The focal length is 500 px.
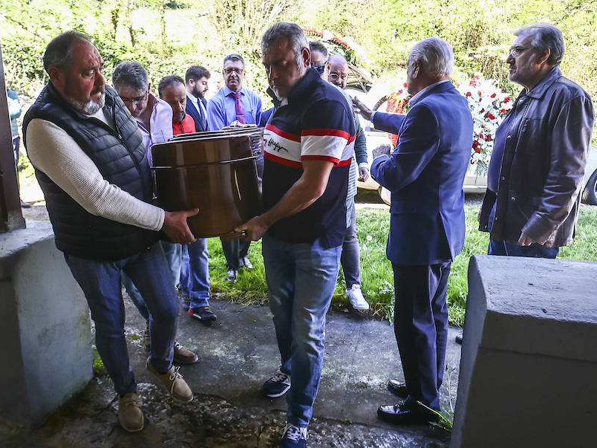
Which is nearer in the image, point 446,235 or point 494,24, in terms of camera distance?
point 446,235

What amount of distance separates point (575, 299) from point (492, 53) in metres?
12.7

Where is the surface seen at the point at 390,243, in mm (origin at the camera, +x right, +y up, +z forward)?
(469, -105, 2762)

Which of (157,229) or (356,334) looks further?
(356,334)

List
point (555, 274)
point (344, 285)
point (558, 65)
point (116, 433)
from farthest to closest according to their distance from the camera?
point (344, 285)
point (558, 65)
point (116, 433)
point (555, 274)

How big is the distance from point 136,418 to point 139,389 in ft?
1.37

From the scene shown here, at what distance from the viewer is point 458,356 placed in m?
3.56

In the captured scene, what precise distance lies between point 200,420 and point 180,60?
38.5 feet

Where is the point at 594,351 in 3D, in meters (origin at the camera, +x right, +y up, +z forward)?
(0.90, -0.40, 1.71)

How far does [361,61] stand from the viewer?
15641 millimetres

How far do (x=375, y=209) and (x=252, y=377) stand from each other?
529 cm

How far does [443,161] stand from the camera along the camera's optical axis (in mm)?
2627

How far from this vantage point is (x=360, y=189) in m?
9.51

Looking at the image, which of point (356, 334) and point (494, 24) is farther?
point (494, 24)

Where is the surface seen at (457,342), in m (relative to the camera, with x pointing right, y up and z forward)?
(1.12, -0.86, 3.84)

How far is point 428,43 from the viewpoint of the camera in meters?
2.72

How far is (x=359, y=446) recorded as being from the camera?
8.41ft

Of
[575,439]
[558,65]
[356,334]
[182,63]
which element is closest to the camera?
[575,439]

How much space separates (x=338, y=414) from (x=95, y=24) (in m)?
12.3

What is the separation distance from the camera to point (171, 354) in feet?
9.05

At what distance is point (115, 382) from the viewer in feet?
8.44

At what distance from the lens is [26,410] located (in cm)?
250

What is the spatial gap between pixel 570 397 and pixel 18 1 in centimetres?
1341
